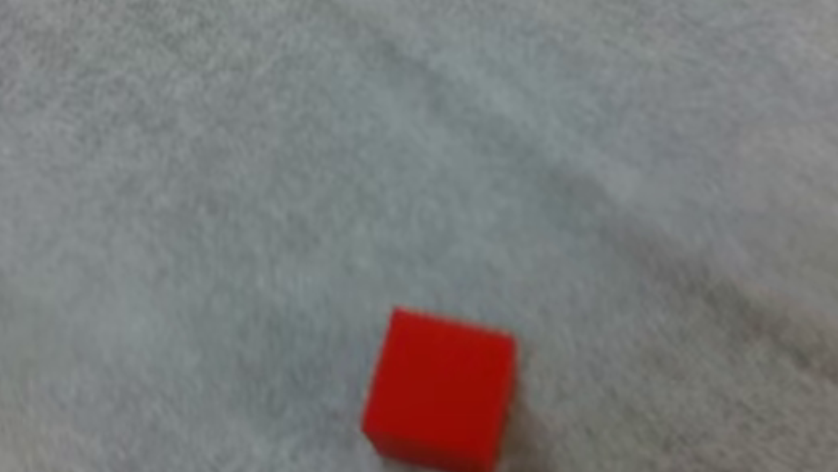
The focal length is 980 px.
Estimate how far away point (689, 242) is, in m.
0.343
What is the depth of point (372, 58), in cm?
38.0
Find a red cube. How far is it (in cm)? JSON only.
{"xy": [443, 379], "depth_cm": 29.5}
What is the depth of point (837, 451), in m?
0.319
